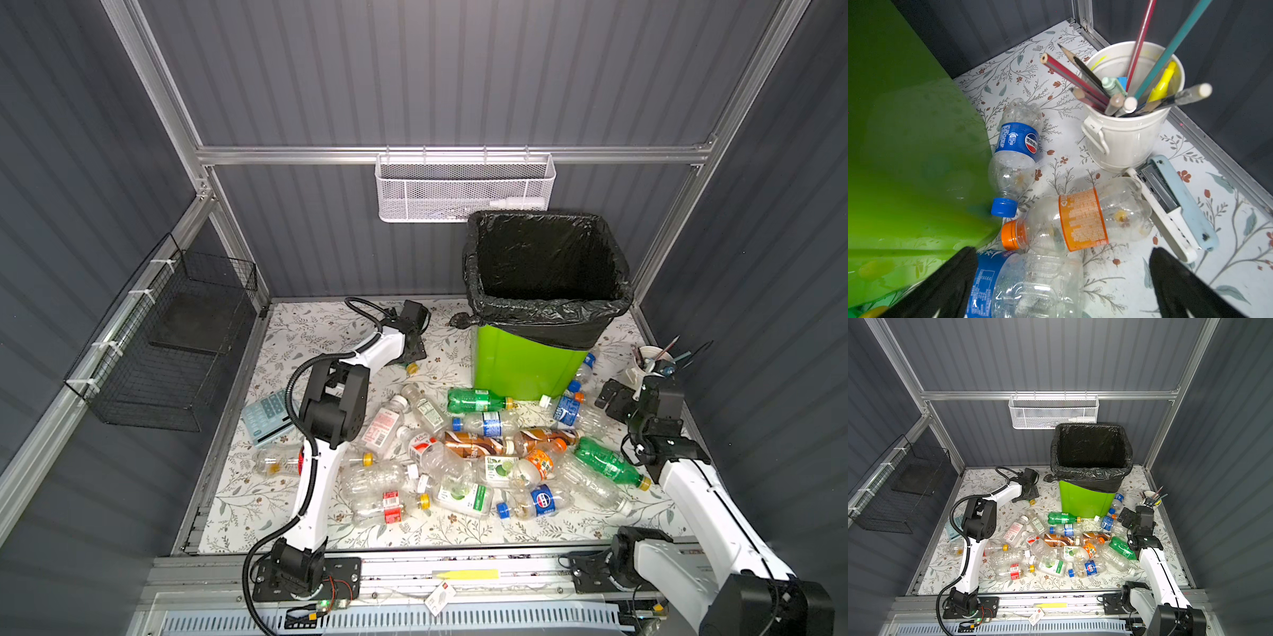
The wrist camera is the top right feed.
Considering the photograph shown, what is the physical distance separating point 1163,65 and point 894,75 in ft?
0.756

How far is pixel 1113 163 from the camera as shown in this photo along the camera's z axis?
222 mm

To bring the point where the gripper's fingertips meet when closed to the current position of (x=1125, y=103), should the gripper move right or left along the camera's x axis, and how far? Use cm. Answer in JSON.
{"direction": "right", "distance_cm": 3.5}

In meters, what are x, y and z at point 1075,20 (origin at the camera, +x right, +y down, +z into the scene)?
(0.039, -0.336, 0.454)

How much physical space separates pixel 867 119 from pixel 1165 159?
0.269 meters

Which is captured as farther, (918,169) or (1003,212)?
(1003,212)

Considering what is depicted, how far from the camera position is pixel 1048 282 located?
0.160 m

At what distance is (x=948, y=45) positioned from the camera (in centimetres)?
40.1

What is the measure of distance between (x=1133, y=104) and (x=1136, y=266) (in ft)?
0.584

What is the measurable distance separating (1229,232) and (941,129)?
0.327 metres

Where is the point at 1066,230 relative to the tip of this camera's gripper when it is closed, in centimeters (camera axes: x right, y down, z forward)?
(0.6, 1.7, 8.0)

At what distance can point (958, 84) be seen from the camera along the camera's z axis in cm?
40.9

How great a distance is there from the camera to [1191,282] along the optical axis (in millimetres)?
71

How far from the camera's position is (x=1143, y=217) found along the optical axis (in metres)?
0.170

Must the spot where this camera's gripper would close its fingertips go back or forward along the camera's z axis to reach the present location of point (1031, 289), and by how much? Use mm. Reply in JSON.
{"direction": "forward", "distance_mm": 64}

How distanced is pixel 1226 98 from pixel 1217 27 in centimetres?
8.1

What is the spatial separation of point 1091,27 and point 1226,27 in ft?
1.119

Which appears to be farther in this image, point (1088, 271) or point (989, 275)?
point (1088, 271)

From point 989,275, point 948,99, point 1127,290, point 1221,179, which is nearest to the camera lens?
point 989,275

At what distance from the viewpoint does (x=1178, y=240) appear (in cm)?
17.5

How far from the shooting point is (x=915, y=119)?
160mm

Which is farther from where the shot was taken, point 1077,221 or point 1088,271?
point 1088,271

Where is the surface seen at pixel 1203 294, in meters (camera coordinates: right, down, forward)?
(0.053, 0.047, 0.066)

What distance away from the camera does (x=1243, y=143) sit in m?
0.234

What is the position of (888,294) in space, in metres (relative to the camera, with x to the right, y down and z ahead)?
(-0.220, 0.162, 0.235)

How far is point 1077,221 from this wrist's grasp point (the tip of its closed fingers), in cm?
8.1

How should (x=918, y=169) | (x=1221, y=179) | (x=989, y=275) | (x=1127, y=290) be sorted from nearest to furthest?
(x=918, y=169) < (x=989, y=275) < (x=1127, y=290) < (x=1221, y=179)
